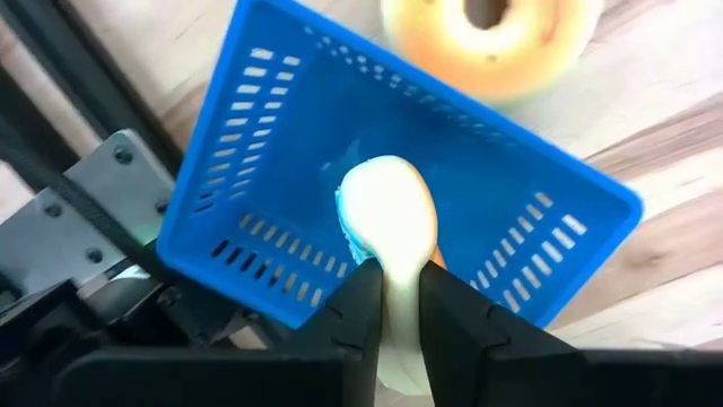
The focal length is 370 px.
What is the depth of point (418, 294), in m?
0.093
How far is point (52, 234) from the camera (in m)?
0.191
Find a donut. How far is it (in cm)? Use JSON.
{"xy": [501, 61], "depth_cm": 13.6}
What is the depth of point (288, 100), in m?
0.175
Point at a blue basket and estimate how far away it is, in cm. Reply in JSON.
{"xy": [320, 103], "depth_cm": 17.8}
